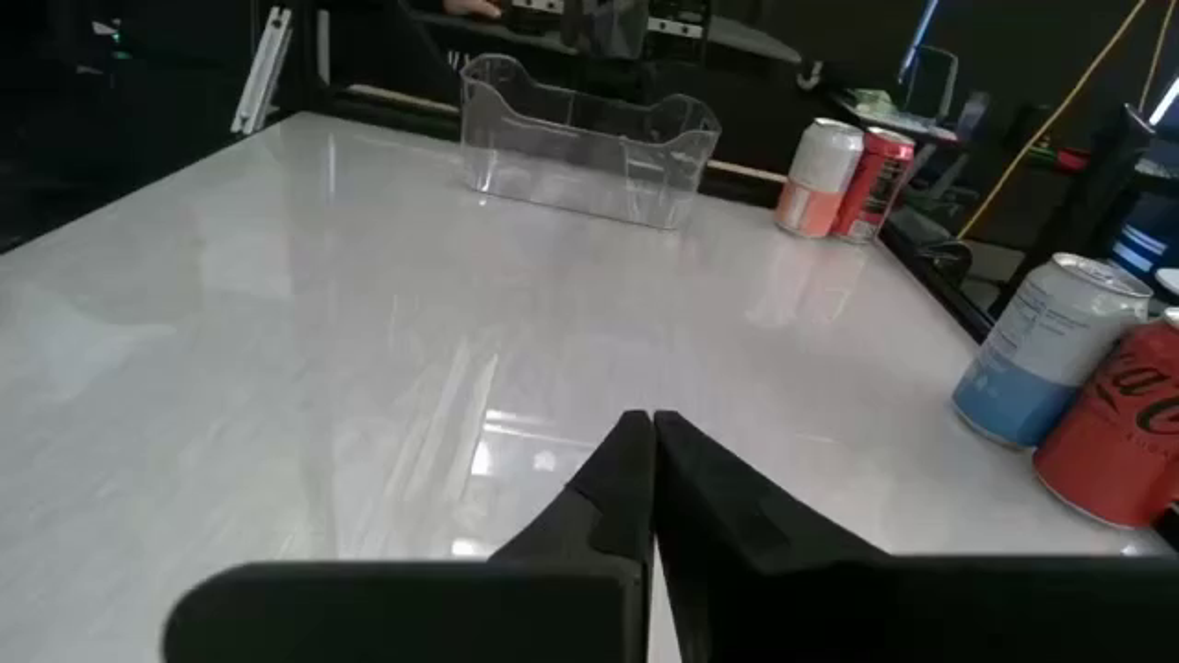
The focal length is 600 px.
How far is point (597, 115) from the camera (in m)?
0.658
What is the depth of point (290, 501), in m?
0.260
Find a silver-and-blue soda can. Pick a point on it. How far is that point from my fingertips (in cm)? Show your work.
Where the fingertips would meet: pixel (659, 434), depth: about 10.9 cm
Silver-and-blue soda can: pixel (1078, 302), depth: about 35.3 cm
Forward = object depth - fingertip depth = 35.3 - 10.9 = 24.4 cm
Right of the fingertips: about 27.4 cm
Down from the fingertips: about -3.6 cm
Straight-line distance = sqrt(forward^2 + right^2 + down^2) = sqrt(24.4^2 + 27.4^2 + (-3.6)^2) = 36.9 cm
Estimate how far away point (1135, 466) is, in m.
0.331
